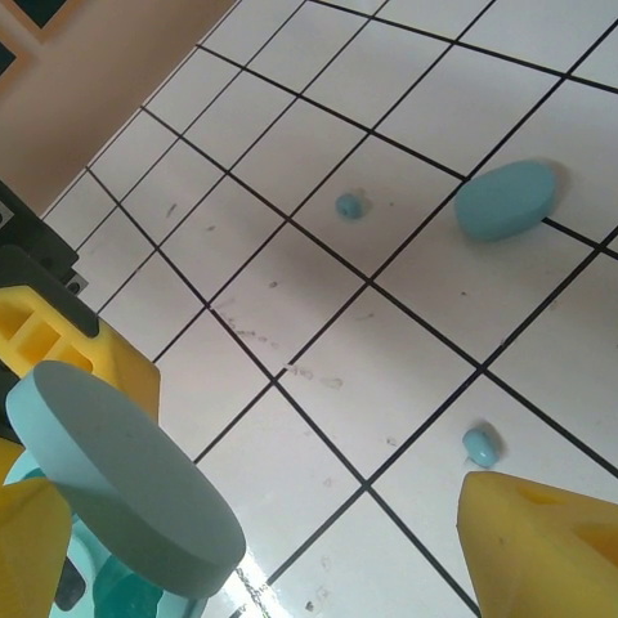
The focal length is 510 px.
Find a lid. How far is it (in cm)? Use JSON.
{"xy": [119, 470], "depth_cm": 9.1}
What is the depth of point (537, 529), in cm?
6.8
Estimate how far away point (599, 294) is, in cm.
29.1
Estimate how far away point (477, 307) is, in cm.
32.3
